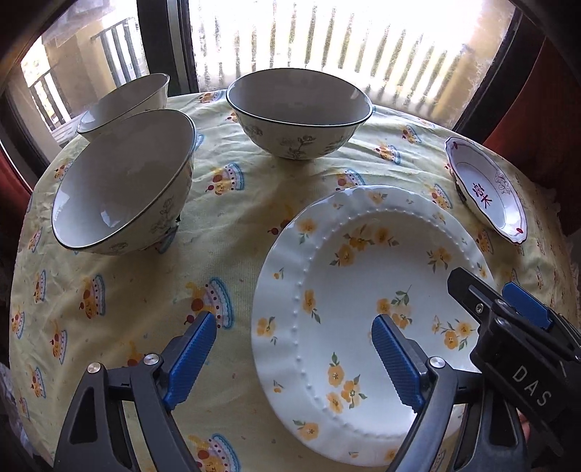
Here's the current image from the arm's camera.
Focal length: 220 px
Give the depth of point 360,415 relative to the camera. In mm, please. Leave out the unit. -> 105
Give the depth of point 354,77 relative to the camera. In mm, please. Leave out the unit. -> 1392
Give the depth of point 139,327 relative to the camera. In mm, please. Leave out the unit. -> 129
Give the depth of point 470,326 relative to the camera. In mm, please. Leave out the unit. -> 134
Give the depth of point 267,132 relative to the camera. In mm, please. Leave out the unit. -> 143
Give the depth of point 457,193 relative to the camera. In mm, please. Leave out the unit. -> 222
